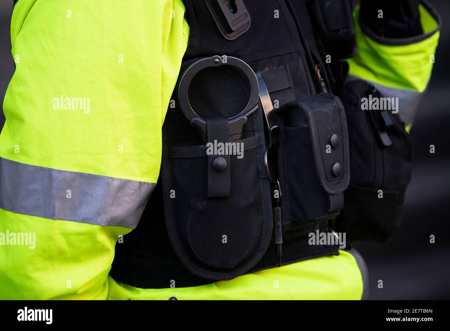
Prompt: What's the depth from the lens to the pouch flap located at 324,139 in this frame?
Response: 64.6 cm from the camera.

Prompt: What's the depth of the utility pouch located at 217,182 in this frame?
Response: 60.7 cm from the camera.

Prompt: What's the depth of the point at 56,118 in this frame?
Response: 55.2 cm from the camera.

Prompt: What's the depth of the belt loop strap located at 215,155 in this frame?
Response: 60.8 cm from the camera.

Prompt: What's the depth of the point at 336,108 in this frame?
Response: 66.1 cm from the camera.

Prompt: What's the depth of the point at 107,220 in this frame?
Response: 56.6 cm from the camera.

